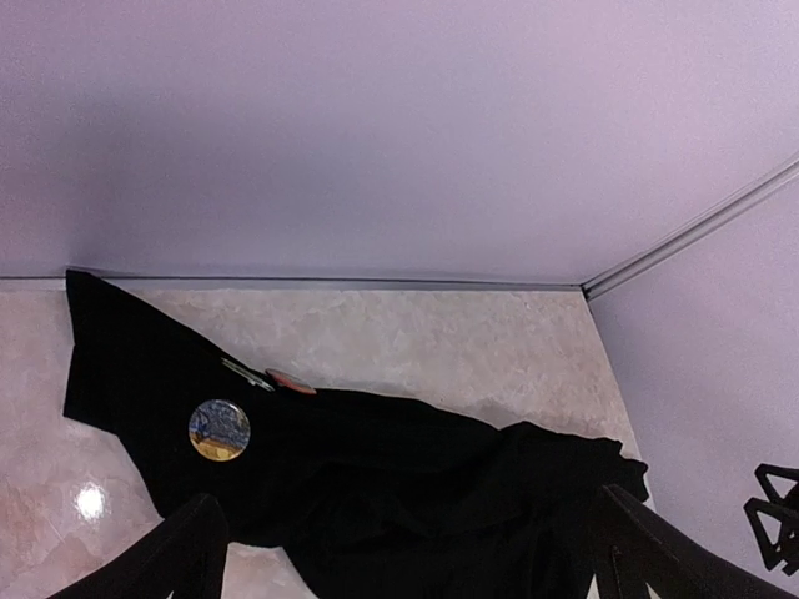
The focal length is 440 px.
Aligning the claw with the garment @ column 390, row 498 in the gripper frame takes 0.007 meters left and 0.190 meters down.
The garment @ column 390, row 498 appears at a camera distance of 0.316 meters.
